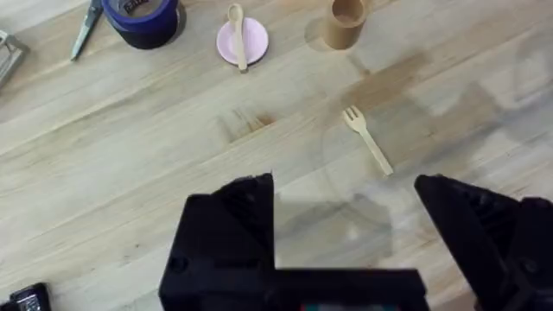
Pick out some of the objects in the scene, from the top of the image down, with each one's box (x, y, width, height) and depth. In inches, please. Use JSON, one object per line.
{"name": "scissors", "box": [71, 0, 33, 61], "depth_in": 19.4}
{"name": "brown cup", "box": [322, 0, 45, 49], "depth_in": 18.6}
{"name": "blue tape roll", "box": [102, 0, 77, 49], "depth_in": 17.6}
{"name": "wooden spoon", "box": [228, 3, 20, 70], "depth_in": 19.2}
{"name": "pink plate", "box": [217, 17, 52, 48], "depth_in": 19.1}
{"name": "wooden fork", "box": [342, 106, 51, 69], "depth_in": 18.3}

